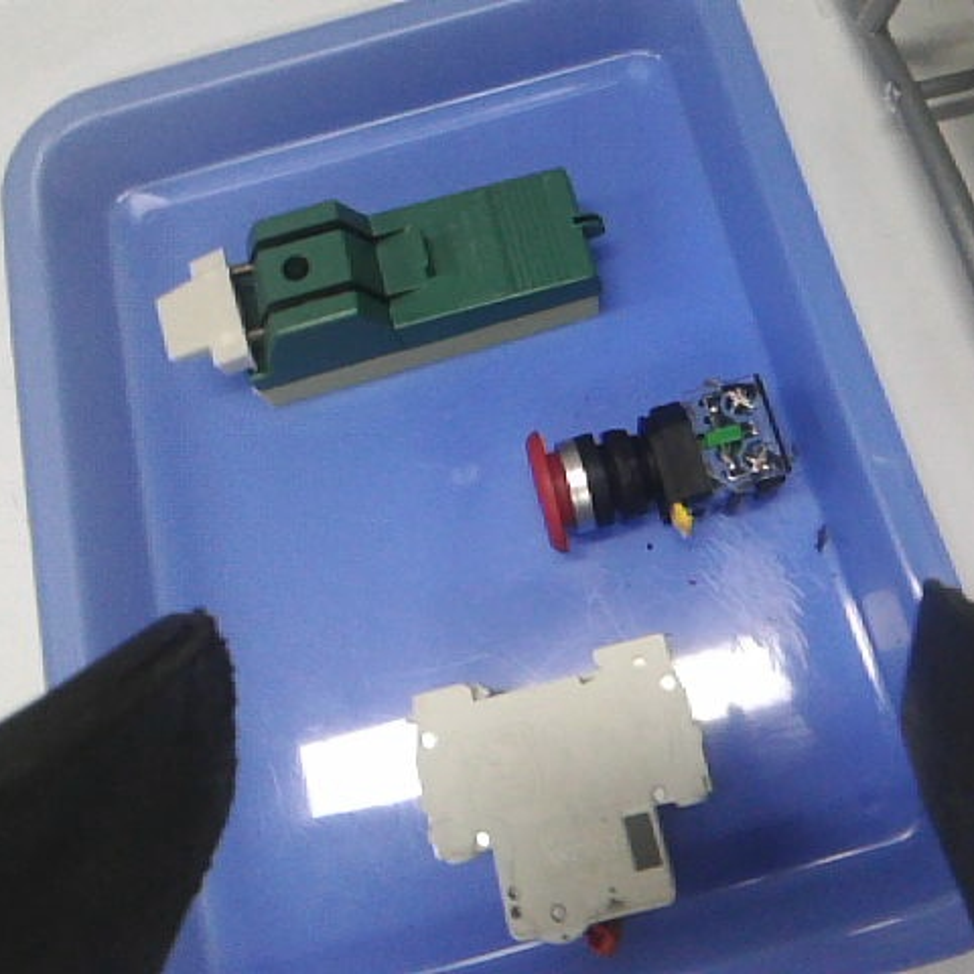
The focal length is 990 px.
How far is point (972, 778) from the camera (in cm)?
9.7
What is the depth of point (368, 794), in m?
0.305
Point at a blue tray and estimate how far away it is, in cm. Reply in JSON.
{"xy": [356, 528], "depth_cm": 33.0}
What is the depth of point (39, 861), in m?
0.072
